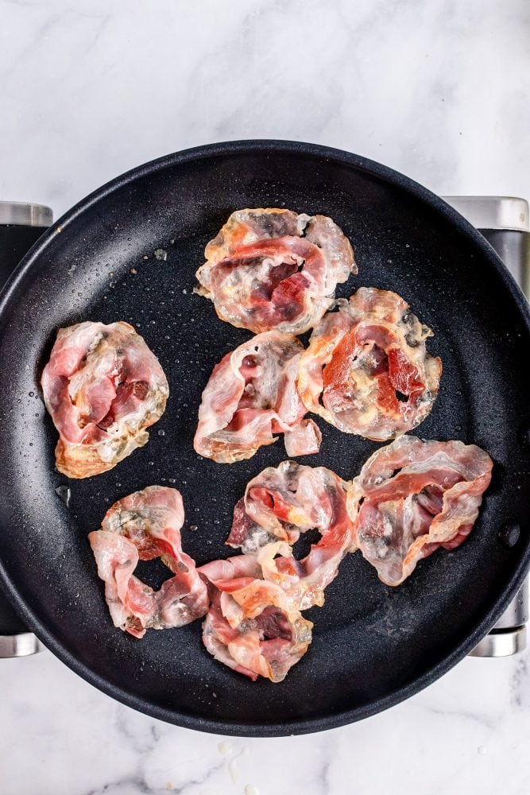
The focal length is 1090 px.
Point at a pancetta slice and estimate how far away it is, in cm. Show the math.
Pixel: (274, 269)
Edges: (199, 285), (352, 254)
Apparent span = √((352 − 199)² + (285 − 254)²) = 156 px
Real span ≈ 7.9 cm
Distance from the camera = focal length × real span / apparent span = 1090 × 7.9 / 156 = 55.2 cm
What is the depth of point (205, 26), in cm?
57.6
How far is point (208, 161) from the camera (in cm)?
54.1
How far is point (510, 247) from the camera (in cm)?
54.6
